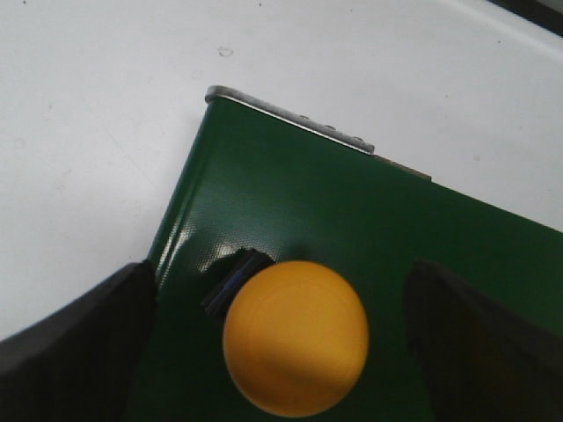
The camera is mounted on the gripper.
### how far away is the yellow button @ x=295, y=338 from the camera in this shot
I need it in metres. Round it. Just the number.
0.12

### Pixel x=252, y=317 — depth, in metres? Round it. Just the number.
0.12

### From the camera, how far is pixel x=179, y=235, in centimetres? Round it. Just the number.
18

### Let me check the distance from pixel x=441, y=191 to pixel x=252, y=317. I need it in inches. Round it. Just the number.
5

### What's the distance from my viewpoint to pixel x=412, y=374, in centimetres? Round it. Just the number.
19

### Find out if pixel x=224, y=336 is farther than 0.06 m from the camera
yes

